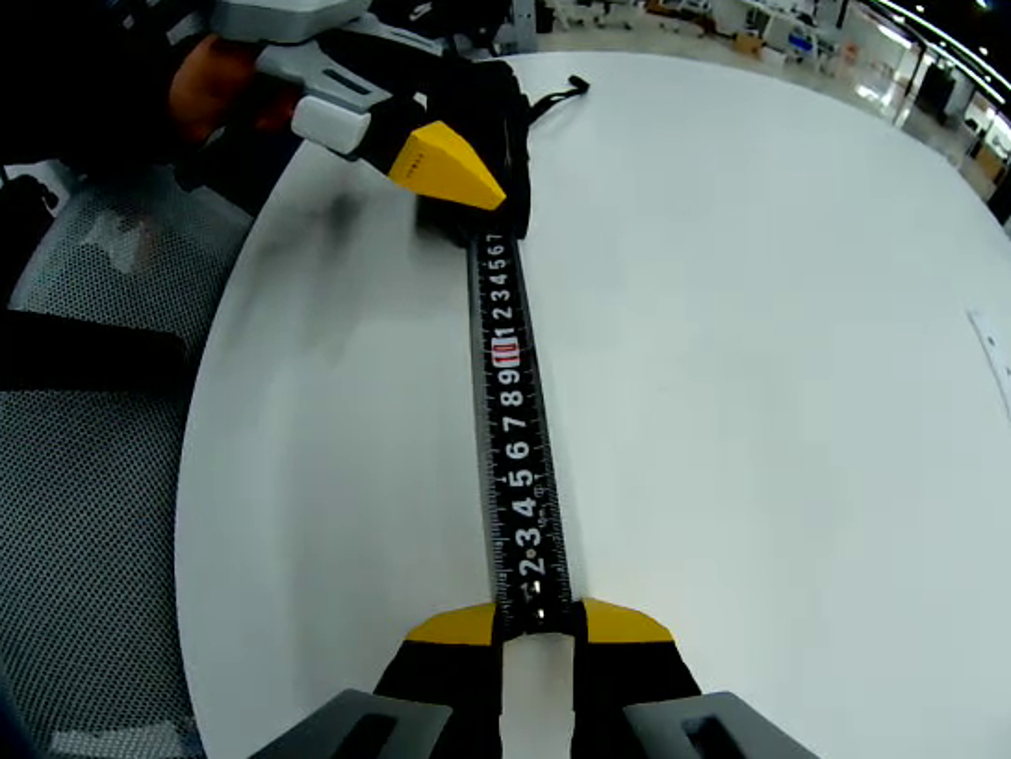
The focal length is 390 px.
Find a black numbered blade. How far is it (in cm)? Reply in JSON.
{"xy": [533, 598], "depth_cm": 10.7}
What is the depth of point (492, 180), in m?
0.149
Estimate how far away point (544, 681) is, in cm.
11.5
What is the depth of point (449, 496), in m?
0.143
